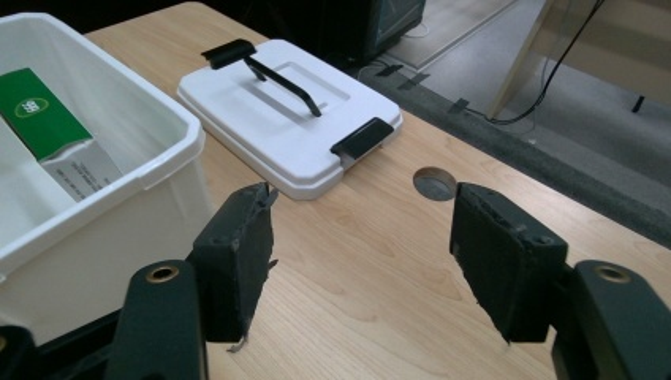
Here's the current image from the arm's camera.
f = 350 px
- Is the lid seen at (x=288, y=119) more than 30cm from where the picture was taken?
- yes
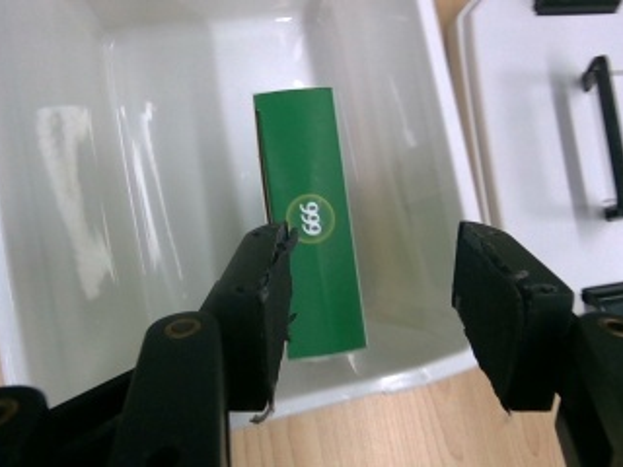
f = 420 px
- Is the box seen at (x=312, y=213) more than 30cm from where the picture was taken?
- no
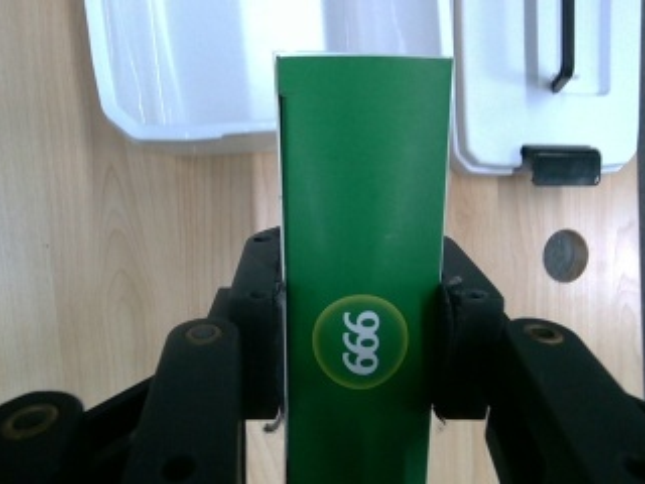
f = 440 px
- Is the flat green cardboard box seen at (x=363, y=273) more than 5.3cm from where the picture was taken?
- yes
